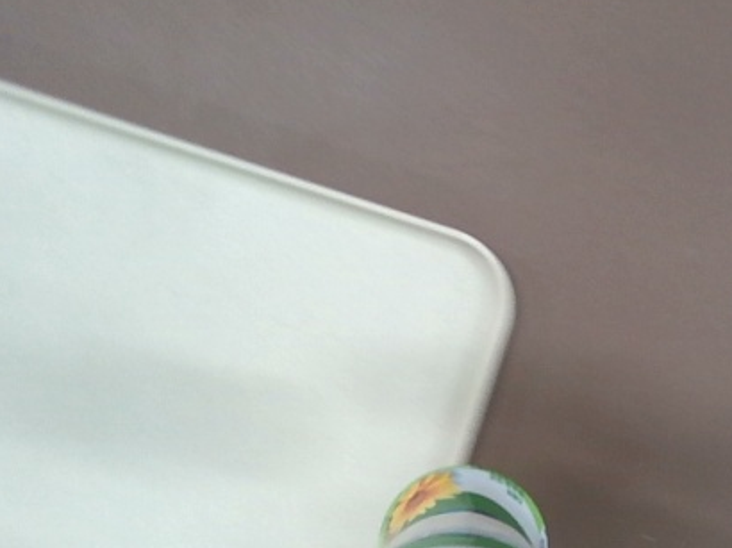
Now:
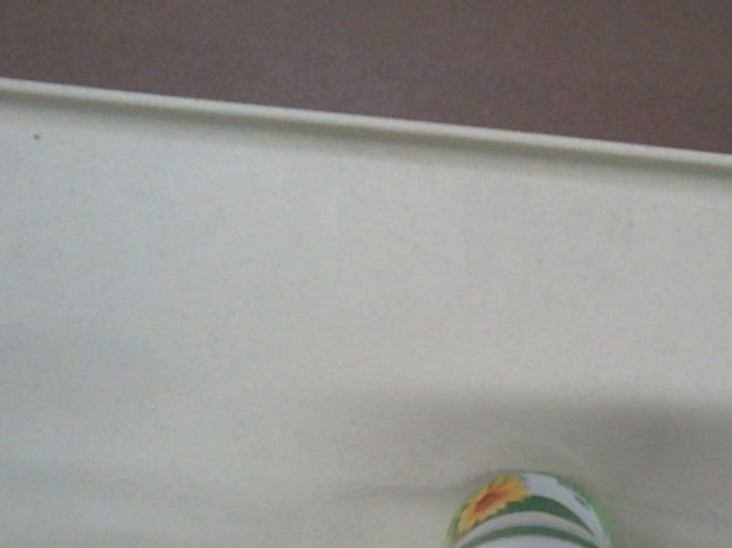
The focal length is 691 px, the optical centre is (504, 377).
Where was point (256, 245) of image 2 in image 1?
out of view
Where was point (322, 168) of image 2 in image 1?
[7, 122]
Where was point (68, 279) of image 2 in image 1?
out of view
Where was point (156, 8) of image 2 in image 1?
out of view
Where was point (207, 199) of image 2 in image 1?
out of view
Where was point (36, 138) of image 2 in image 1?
out of view
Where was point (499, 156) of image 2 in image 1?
[129, 140]
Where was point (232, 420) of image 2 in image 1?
out of view
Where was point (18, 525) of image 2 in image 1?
out of view
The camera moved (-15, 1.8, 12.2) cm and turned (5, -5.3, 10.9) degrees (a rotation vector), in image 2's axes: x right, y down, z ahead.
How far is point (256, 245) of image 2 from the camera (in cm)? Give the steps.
In image 1: out of view, so can't triangulate
Depth by eye ≈ 20.7 cm
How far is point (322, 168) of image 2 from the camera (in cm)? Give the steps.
In image 1: (7, 122)
Lens distortion: too large to triangulate
Depth by eye ≈ 20.4 cm
